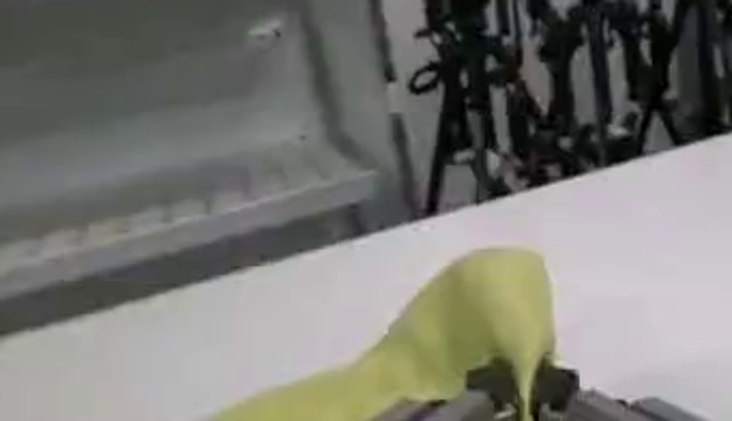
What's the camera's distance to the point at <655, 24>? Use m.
1.470
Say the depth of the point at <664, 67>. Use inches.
58.4
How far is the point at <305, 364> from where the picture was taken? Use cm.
41.4
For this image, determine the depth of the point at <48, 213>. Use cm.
122.3
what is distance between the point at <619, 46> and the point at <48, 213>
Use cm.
107.7
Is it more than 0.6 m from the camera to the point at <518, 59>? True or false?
True
